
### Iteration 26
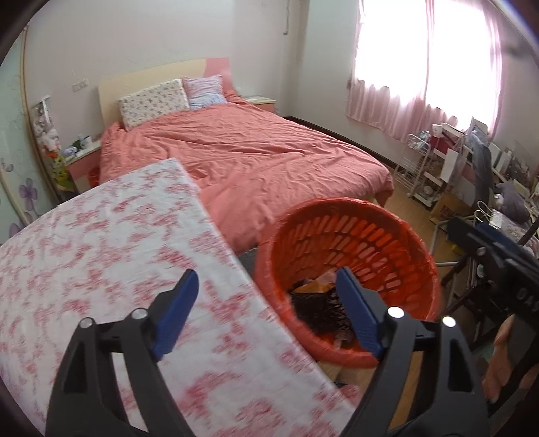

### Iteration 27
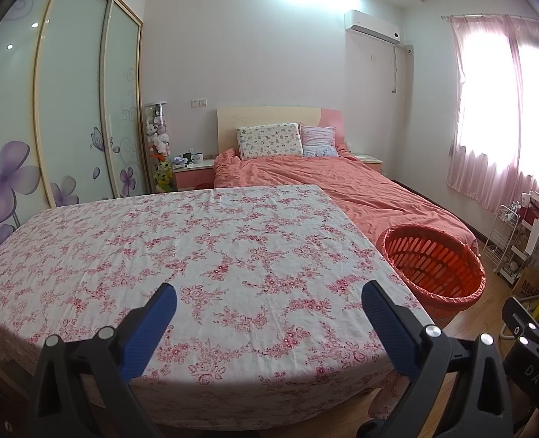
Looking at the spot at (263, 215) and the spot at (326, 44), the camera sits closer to the spot at (263, 215).
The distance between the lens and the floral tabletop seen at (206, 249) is 399 millimeters.
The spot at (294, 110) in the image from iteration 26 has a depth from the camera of 2837 millimeters.
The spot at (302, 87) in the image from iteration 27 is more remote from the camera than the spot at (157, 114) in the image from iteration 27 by 347 millimeters.
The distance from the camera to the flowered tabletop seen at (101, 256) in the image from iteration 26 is 224 millimeters.
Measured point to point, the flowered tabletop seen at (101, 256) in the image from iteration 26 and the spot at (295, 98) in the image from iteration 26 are 3203 millimeters apart.
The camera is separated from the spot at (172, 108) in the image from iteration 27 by 2079 millimeters.
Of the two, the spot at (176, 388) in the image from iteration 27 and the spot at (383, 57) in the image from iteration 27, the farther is the spot at (383, 57) in the image from iteration 27.
